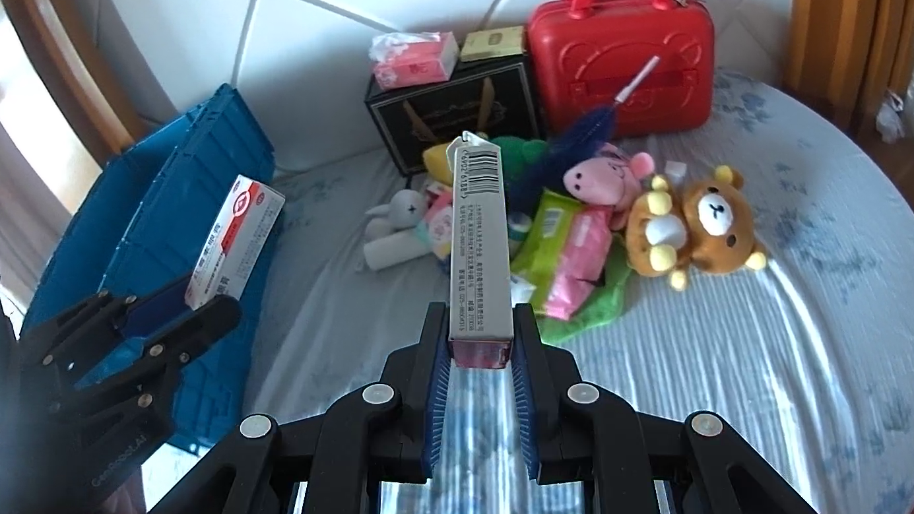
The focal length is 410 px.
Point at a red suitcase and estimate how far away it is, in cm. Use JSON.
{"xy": [621, 69], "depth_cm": 56.3}
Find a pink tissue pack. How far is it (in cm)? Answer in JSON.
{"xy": [415, 59], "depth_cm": 58.1}
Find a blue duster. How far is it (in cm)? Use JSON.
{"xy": [574, 137], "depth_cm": 53.4}
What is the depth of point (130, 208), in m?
0.654
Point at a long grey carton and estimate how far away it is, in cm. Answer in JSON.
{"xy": [480, 239], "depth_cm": 12.0}
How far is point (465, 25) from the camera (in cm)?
69.7
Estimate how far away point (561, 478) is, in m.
0.065
